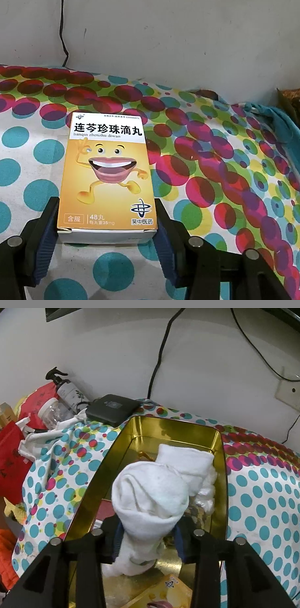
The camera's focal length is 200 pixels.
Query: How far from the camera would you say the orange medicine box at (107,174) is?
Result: Roughly 4 in from the viewpoint.
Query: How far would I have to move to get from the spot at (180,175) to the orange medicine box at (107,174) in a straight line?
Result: 3 in or so.
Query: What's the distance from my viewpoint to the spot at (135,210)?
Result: The depth is 4 in.
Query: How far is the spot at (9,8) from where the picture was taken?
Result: It's roughly 6 in from the lens.
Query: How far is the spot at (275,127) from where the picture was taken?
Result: 11 in, roughly.
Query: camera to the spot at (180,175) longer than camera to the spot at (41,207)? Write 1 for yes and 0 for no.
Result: 1
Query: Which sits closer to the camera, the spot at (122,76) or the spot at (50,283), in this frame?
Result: The nearer one is the spot at (50,283).
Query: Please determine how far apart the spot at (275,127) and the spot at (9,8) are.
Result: Just about 15 in.
